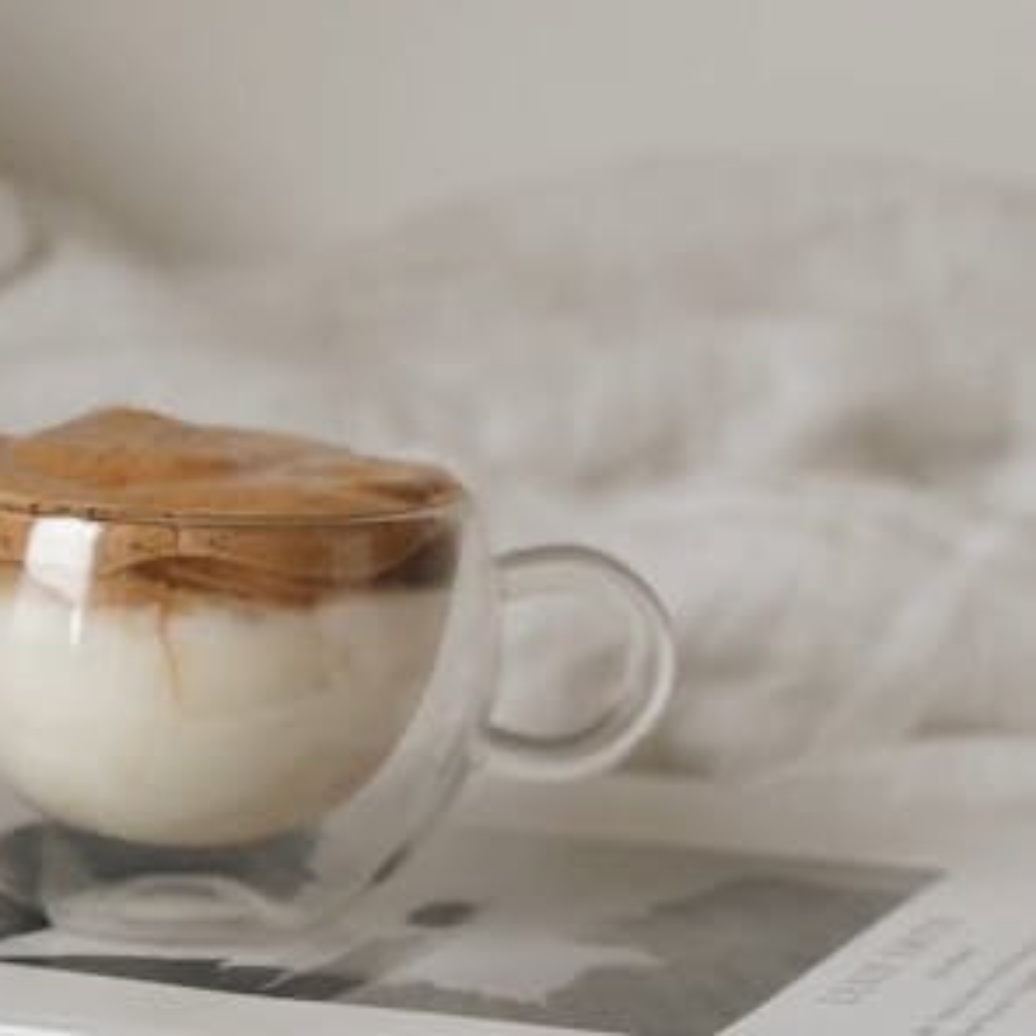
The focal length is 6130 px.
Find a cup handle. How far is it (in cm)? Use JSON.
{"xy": [635, 663], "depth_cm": 98.6}
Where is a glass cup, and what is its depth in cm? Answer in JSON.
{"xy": [215, 698], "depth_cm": 91.8}
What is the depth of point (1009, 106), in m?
1.381
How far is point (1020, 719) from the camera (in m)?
1.071
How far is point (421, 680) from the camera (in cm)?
93.7
